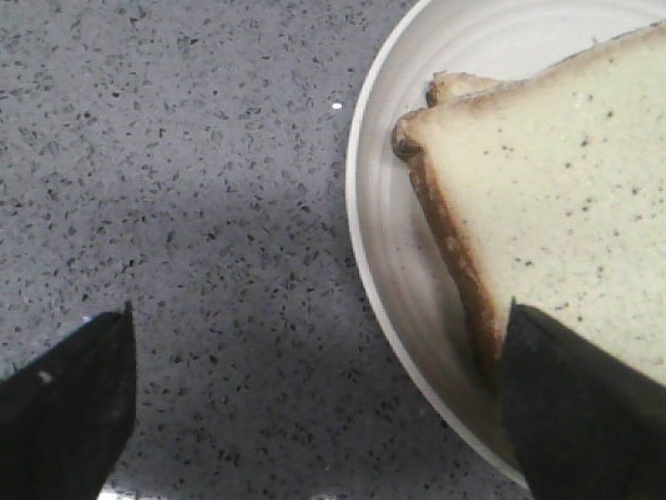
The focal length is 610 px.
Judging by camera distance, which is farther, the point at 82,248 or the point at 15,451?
the point at 82,248

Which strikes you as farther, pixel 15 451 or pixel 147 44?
pixel 147 44

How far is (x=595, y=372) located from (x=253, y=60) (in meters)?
0.173

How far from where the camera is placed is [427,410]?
205mm

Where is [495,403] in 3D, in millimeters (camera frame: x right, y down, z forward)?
(51, 48, 198)

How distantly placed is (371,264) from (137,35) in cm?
11.9

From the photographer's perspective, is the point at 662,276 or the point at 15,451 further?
the point at 662,276

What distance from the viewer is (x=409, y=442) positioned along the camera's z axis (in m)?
0.202

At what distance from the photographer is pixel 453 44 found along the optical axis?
223 mm

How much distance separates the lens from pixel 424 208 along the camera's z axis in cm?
18.9

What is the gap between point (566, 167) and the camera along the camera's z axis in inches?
7.14

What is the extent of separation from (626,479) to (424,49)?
0.560ft

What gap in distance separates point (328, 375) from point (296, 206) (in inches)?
2.27

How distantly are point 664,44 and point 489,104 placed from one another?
0.186ft

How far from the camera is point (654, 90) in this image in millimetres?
184

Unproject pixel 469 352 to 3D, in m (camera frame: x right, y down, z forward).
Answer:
(0.044, 0.033, 0.204)

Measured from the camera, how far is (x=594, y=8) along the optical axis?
0.236 m

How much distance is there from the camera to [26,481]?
0.247 feet

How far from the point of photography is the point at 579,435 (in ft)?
0.284

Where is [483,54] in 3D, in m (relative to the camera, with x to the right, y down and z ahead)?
(0.057, -0.074, 0.228)

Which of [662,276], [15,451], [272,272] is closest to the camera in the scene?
[15,451]

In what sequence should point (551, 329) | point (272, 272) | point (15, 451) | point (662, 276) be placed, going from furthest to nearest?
point (272, 272)
point (662, 276)
point (551, 329)
point (15, 451)

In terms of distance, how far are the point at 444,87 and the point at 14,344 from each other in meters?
0.162
